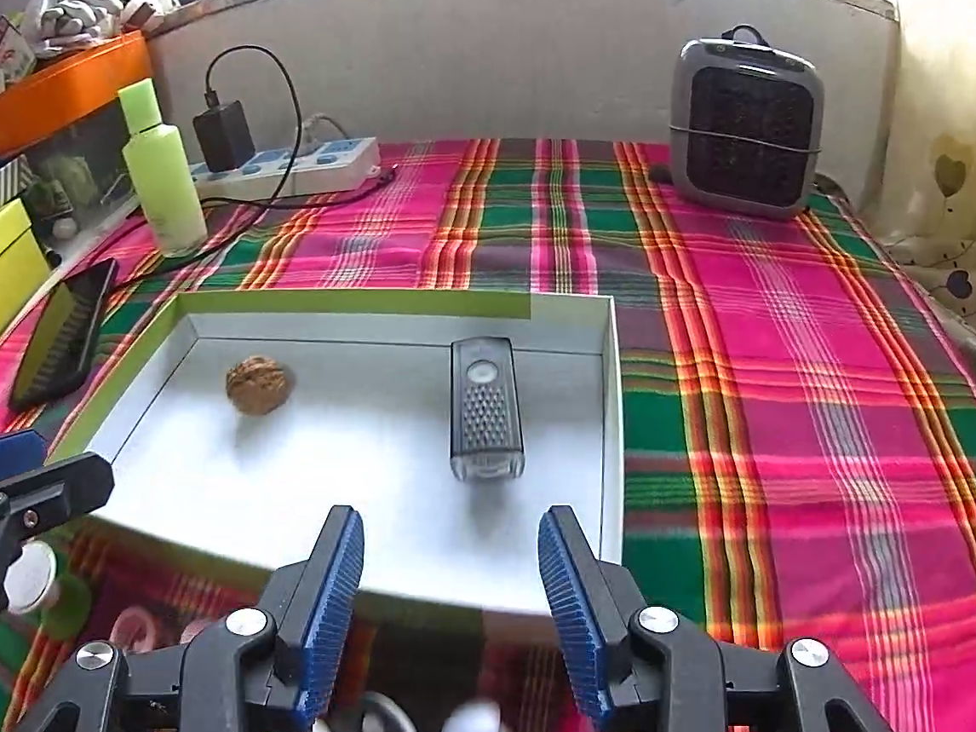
| breadth of the remote | 2.5 cm |
| measured distance the remote at pixel (485, 415) to the tray at pixel (234, 496) | 11.4 cm |
